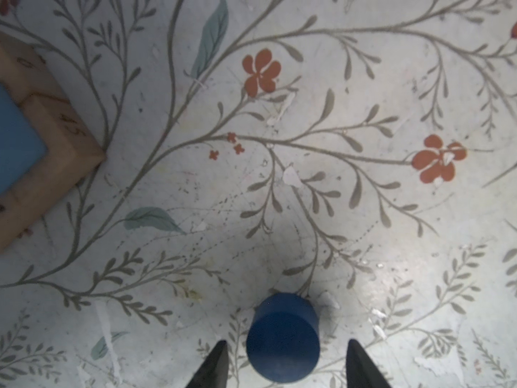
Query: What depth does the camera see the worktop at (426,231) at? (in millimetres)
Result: 100 mm
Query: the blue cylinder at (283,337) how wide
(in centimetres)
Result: 2.8 cm
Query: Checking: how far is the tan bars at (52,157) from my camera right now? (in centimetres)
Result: 9.0 cm
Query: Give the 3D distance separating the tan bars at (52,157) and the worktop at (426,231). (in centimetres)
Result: 14.7 cm
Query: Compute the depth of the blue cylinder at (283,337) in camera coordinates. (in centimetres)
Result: 9.4 cm
